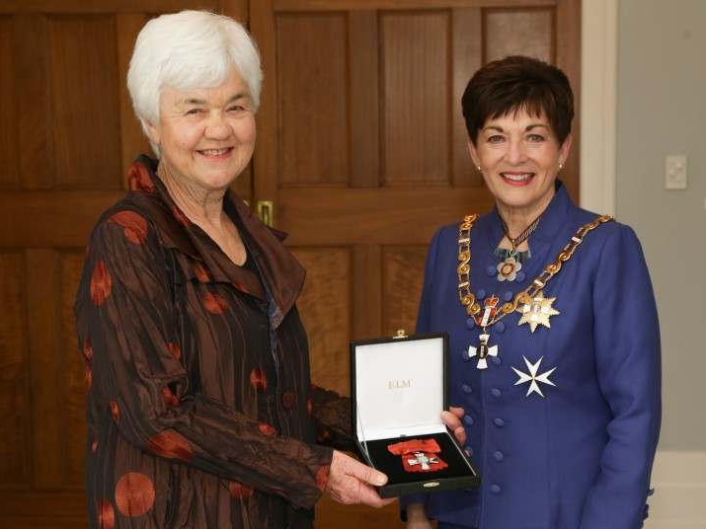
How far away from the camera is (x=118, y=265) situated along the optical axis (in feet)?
4.58

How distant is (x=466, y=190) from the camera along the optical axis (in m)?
3.32

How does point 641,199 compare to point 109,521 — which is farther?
point 641,199

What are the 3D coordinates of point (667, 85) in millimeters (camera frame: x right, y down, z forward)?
(1139, -648, 3202)

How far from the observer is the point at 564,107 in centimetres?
170

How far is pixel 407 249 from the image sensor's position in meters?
3.37

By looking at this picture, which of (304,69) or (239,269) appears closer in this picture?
(239,269)

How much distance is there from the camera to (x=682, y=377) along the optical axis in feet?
10.9

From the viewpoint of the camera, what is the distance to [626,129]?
3.23m

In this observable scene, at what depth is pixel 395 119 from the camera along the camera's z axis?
334 centimetres

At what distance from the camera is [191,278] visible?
1.47m

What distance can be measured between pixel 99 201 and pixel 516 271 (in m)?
2.13

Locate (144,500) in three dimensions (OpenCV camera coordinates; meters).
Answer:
(-0.34, 0.38, 1.43)

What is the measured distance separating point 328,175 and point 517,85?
5.74 feet

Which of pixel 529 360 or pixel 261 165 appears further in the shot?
pixel 261 165

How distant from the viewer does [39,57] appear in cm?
335

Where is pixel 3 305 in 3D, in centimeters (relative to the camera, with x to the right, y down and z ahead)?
(-136, 16, 342)

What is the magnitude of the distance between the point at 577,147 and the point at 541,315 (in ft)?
5.89

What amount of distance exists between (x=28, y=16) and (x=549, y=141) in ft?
7.82

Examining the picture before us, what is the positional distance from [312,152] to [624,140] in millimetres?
1155

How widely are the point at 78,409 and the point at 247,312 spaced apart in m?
2.18
